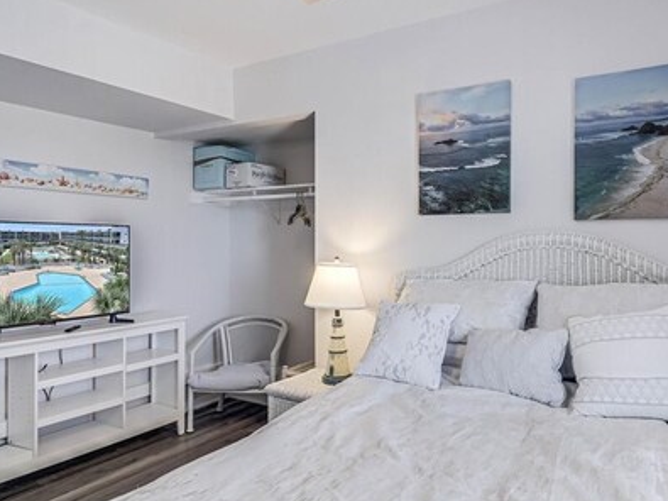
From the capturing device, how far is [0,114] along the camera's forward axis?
3.08m

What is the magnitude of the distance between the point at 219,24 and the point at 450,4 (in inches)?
49.2

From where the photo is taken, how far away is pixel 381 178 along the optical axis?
288 cm

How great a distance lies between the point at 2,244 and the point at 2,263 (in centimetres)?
10

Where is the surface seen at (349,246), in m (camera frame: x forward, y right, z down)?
(3.02, 0.10, -0.02)

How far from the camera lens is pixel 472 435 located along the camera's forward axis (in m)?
1.50

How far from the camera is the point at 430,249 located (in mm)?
2710

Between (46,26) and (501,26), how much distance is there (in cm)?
222

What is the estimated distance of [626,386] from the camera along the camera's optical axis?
1617 millimetres

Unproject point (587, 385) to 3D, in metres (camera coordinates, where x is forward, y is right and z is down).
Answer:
(1.69, 0.89, 0.47)

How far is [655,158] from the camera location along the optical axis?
2.07 meters

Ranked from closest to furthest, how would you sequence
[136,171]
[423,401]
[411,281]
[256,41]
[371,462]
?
[371,462] → [423,401] → [411,281] → [256,41] → [136,171]

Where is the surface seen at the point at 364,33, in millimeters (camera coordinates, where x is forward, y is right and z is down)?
(2890, 185, -1243)

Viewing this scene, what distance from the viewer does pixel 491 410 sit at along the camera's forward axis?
172 cm

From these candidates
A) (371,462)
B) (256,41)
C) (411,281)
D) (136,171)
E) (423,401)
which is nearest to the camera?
(371,462)

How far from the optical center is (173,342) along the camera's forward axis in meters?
3.75

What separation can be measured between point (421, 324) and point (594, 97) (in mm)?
1302

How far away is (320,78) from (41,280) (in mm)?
2020

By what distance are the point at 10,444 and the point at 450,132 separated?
300cm

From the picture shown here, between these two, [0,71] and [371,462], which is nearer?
[371,462]

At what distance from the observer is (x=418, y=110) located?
273cm

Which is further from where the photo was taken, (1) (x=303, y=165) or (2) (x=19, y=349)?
(1) (x=303, y=165)

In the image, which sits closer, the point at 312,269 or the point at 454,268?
the point at 454,268
